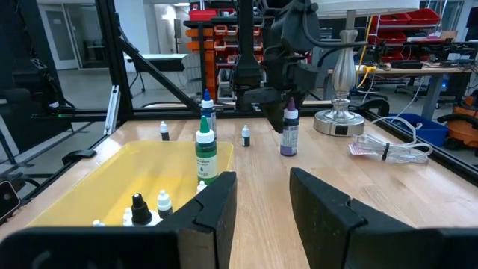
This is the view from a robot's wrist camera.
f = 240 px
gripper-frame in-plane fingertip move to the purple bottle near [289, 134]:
Right: 85 millimeters, then down: 111 millimeters.
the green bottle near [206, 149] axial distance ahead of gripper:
238 millimeters.
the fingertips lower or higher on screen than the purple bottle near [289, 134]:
Lower.
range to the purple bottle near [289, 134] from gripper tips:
379 millimeters.
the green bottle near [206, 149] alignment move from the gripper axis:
Left: 62 millimeters, then down: 92 millimeters.
